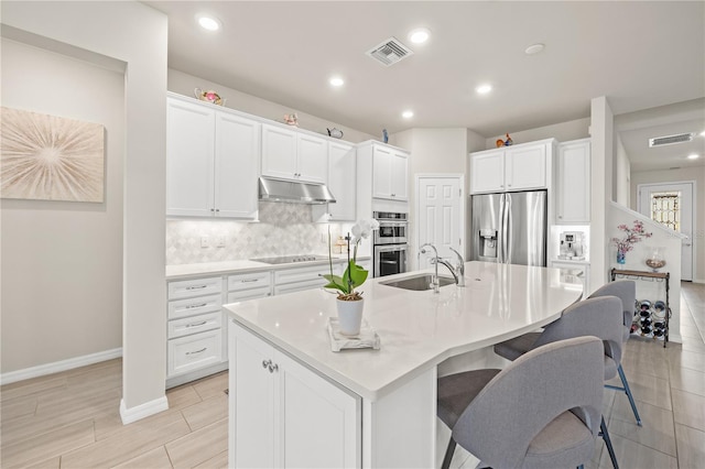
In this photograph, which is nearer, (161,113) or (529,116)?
(161,113)

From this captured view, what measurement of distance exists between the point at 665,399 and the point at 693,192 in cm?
720

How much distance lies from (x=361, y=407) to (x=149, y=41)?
2.66 metres

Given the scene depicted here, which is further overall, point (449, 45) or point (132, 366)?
point (449, 45)

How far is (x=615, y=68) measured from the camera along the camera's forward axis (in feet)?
9.53

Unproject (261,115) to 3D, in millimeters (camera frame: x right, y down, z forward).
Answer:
(-1089, -1432, 3666)

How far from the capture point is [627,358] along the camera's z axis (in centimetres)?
313

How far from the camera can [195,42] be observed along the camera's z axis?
2555 millimetres

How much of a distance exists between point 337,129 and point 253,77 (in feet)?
5.04

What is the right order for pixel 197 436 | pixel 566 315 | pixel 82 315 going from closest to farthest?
pixel 566 315 → pixel 197 436 → pixel 82 315

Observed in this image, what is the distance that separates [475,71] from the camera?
300 cm

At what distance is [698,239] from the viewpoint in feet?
22.7

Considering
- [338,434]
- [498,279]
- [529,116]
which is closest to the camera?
[338,434]

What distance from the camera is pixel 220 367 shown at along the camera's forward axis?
9.21 feet

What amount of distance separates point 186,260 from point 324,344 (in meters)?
2.55

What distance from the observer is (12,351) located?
254 centimetres

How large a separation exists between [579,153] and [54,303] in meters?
5.92

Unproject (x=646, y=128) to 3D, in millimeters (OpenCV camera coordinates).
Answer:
(4227, -1531, 4406)

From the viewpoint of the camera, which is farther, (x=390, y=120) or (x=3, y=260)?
(x=390, y=120)

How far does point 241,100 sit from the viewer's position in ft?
11.5

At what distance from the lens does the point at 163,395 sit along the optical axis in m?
2.21

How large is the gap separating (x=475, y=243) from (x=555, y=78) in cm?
235

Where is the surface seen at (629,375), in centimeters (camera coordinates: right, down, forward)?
(249, 127, 275)
